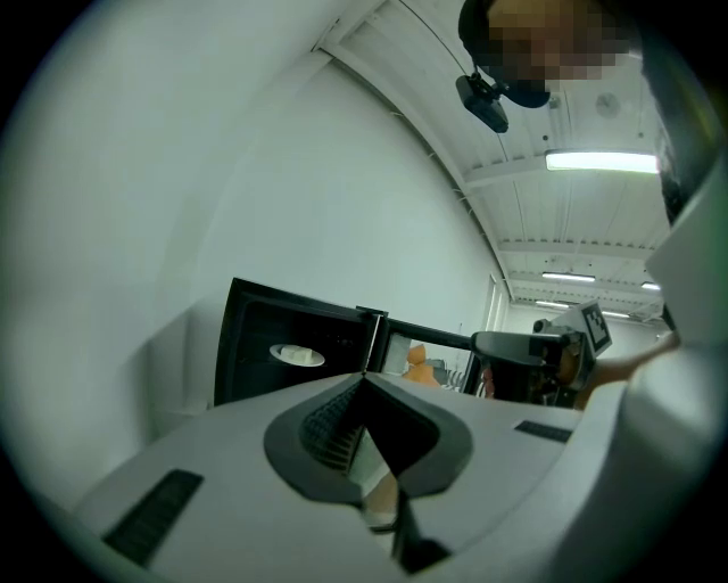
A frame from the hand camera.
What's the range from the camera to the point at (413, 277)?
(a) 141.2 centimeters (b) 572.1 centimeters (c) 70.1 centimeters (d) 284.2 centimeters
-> a
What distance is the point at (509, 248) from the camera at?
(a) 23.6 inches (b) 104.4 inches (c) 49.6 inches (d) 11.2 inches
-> b
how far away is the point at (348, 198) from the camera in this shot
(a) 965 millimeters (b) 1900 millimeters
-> a
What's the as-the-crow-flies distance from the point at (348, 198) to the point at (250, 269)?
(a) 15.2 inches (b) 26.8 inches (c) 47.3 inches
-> b
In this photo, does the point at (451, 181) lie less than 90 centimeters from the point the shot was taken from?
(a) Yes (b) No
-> b
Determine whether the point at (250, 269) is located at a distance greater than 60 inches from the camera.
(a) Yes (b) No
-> b
